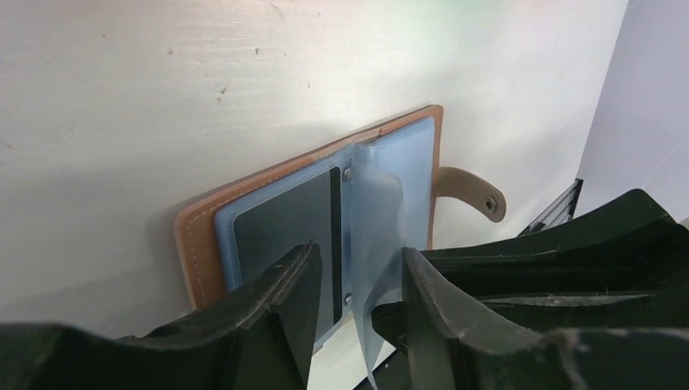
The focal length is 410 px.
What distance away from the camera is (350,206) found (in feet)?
0.608

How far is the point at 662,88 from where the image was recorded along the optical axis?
57.5 centimetres

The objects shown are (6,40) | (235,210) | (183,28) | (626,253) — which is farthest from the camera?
(626,253)

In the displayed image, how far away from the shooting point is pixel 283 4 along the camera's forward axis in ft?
0.442

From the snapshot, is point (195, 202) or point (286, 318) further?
point (195, 202)

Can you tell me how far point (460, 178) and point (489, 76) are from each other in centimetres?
8.4

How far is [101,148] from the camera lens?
0.107m

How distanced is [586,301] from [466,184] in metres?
0.108

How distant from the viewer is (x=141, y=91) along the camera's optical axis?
11.0 centimetres

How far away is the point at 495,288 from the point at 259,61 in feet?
0.419

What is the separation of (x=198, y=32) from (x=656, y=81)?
69.3cm

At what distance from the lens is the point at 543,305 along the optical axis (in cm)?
13.8

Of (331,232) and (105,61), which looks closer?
(105,61)

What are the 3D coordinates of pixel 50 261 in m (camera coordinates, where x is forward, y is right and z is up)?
(0.106, -0.073, -0.017)

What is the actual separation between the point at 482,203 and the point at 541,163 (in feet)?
0.862

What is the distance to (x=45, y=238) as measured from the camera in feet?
0.341

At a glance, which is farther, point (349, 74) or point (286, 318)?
point (349, 74)

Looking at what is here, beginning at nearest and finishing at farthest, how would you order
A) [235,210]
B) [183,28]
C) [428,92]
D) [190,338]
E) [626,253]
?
[190,338] < [183,28] < [235,210] < [626,253] < [428,92]

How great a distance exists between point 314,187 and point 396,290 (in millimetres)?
52

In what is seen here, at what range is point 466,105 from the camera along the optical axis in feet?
0.851

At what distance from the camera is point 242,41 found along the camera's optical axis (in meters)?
0.128

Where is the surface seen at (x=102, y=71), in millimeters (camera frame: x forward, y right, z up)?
(102, -58, 30)

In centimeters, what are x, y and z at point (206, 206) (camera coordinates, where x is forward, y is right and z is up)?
(13.3, -4.3, -0.4)
